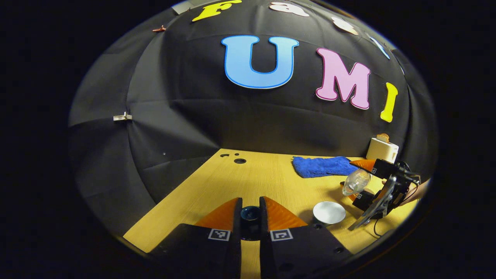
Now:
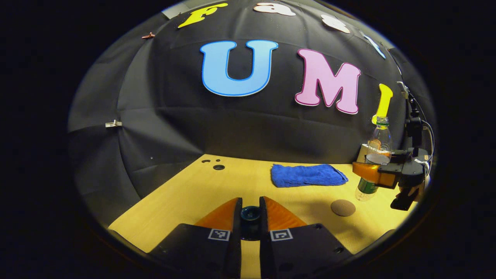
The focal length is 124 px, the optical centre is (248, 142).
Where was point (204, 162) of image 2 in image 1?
[223, 156]
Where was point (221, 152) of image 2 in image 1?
[238, 146]
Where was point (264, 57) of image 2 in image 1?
[287, 53]
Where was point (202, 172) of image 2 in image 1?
[224, 166]
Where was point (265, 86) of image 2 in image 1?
[289, 80]
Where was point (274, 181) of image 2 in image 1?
[299, 172]
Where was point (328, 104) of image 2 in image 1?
[344, 100]
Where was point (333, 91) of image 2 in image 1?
[348, 87]
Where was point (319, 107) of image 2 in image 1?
[336, 101]
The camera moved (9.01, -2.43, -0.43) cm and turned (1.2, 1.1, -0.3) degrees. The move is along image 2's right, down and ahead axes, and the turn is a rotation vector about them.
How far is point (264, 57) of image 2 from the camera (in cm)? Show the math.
Same point in image 1: (287, 53)
Lens distortion: too large to triangulate
Depth ≈ 38.8 cm
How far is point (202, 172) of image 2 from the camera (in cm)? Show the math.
Same point in image 1: (224, 166)
Lens distortion: too large to triangulate
Depth ≈ 49.6 cm
